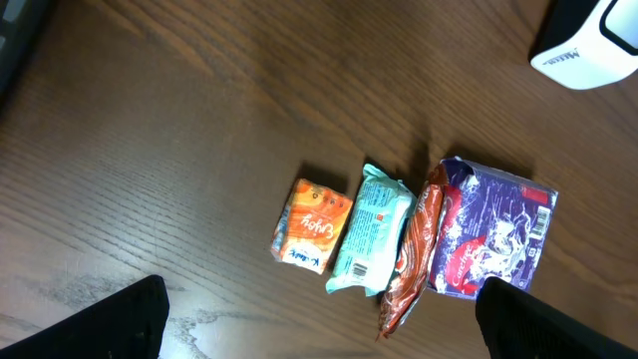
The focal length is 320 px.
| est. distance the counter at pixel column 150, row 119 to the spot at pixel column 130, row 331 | 0.234 metres |
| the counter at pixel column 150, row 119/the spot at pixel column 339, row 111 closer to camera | The counter at pixel column 150, row 119 |
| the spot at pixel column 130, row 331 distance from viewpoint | 0.079 metres |
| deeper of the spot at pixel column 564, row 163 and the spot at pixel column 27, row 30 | The spot at pixel column 564, row 163 |
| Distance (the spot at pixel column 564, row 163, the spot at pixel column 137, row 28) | 0.482 metres |
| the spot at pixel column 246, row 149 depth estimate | 0.296 metres |
